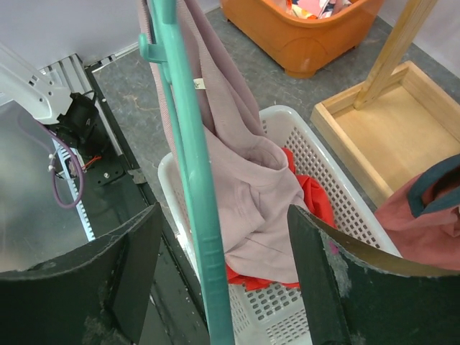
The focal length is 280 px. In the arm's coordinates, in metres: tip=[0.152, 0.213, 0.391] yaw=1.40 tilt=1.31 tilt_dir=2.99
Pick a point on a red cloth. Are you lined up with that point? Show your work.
Red cloth: pixel (317, 201)
Where the gripper would land if it went straight down: (225, 212)
Offset right in the image: about 0.123 m
Offset up in the image: about 0.106 m
Image right, in the arm's axes = (cos(yaw), sin(yaw)) = (cos(1.40), sin(1.40)) = (0.170, 0.985)
Image up, in the arm's axes = (-sin(yaw), cos(yaw)) = (-0.985, 0.170)
Move = offset right * image right + offset up * image up = 0.123 * (0.170, 0.985) + 0.106 * (-0.985, 0.170) = (-0.083, 0.139) m
Target = tip + move = (0.152, 0.213) + (-0.083, 0.139) = (0.069, 0.352) m
Distance to move = sqrt((-0.083)^2 + 0.139^2) = 0.162 m
Lined up (within 0.02 m)? 0.162 >= 0.02, so no
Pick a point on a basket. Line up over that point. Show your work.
Basket: pixel (269, 315)
Where the gripper would land if it went straight down: (225, 212)
Offset right in the image: about 0.038 m
Offset up in the image: about -0.059 m
Image right, in the arm's axes = (cos(yaw), sin(yaw)) = (cos(1.40), sin(1.40)) = (0.170, 0.985)
Image up, in the arm's axes = (-sin(yaw), cos(yaw)) = (-0.985, 0.170)
Move = offset right * image right + offset up * image up = 0.038 * (0.170, 0.985) + (-0.059) * (-0.985, 0.170) = (0.065, 0.027) m
Target = tip + move = (0.152, 0.213) + (0.065, 0.027) = (0.217, 0.240) m
Distance to move = sqrt(0.065^2 + 0.027^2) = 0.070 m
Lined up before the move (within 0.02 m)? 0.070 >= 0.02, so no
